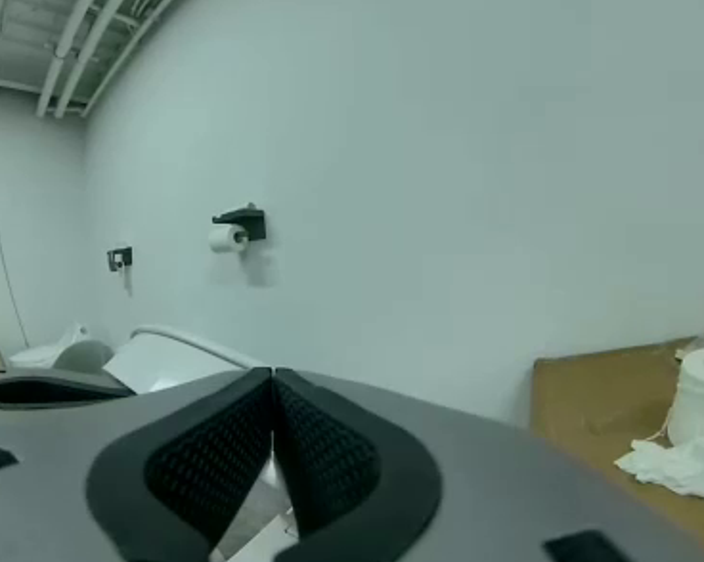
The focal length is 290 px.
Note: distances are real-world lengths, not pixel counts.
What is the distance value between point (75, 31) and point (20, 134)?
1251 millimetres

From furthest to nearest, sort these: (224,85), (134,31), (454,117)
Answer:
(134,31), (224,85), (454,117)

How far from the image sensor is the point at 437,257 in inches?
27.44

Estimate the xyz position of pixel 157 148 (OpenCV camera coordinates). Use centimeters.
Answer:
(-97.6, -66.9, 114.9)

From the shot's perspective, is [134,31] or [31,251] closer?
[134,31]

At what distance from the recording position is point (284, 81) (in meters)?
0.786

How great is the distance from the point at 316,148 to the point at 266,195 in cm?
23.3

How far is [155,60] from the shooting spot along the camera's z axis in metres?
1.095

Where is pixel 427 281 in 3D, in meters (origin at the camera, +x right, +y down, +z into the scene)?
(0.180, 0.004, 0.714)

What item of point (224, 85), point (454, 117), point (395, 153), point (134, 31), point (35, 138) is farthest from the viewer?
point (35, 138)

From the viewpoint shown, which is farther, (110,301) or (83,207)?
(83,207)

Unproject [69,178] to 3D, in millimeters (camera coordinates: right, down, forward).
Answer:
(-2448, -828, 1654)

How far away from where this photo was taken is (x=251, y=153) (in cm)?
88.5

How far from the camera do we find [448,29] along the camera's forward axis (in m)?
0.571

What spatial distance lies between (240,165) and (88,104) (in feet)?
7.089

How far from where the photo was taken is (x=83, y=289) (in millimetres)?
1834

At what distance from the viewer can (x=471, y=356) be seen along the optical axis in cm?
69.5

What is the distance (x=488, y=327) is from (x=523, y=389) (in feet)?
0.547

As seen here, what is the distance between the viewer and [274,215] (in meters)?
0.880

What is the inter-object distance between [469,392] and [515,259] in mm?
326

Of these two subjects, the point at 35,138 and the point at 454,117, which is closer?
the point at 454,117

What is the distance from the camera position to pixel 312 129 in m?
0.775

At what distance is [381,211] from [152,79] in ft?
5.169
